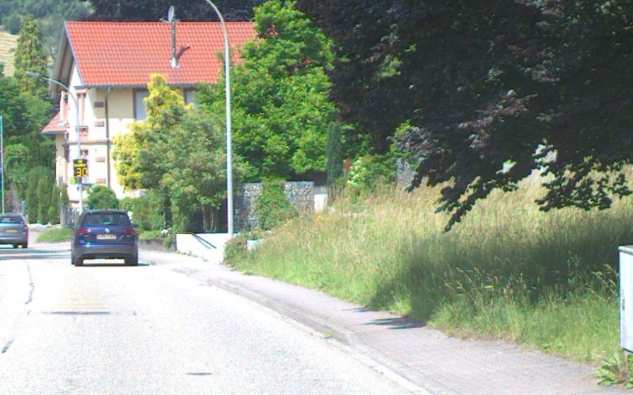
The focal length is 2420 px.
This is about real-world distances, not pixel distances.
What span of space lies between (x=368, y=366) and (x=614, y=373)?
12.4 ft

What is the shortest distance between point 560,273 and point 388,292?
6.74m

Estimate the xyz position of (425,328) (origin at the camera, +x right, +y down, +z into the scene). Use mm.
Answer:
(1205, 1432, 26791)

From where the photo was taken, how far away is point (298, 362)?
23011 mm

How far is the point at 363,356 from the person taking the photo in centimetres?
2414

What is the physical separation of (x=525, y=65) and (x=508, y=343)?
8.98 feet

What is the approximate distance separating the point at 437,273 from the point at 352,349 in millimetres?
5278

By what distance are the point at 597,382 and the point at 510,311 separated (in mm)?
5833

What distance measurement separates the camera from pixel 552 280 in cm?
2607

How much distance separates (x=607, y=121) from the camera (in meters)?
24.8

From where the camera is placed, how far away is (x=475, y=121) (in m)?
24.5

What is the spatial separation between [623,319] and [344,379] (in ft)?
10.3

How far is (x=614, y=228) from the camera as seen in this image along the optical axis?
1207 inches

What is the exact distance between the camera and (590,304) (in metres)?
25.0

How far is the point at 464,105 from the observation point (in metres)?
25.9

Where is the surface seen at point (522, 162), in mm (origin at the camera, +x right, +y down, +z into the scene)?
(2193, -367, 25918)

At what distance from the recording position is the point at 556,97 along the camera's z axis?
2436 centimetres

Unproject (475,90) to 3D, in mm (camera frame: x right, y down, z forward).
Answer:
(1595, -1072, 24430)
